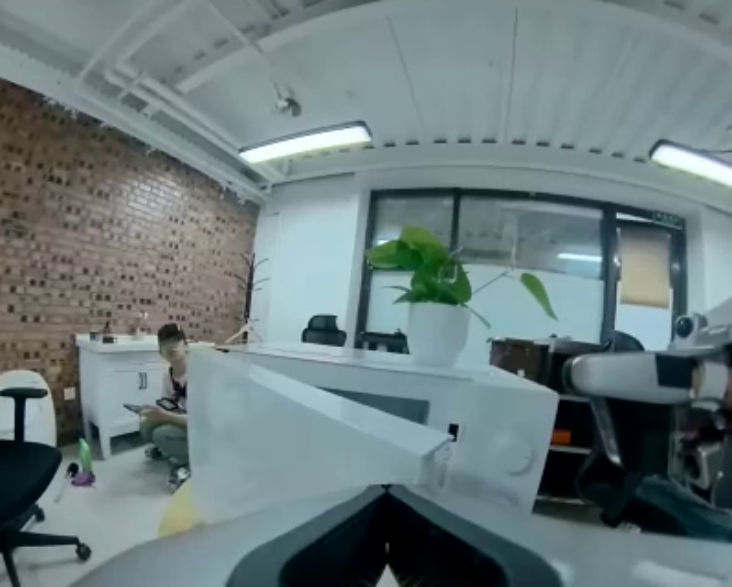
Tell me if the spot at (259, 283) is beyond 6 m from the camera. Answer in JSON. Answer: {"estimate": false}
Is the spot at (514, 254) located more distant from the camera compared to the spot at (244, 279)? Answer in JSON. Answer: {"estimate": false}
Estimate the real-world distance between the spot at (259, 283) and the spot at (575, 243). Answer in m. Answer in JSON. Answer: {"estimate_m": 3.64}
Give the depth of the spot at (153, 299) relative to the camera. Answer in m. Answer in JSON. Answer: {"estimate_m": 2.29}
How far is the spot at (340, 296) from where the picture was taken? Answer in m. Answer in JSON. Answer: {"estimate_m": 2.99}
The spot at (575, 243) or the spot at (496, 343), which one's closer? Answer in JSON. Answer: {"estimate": "spot at (496, 343)"}
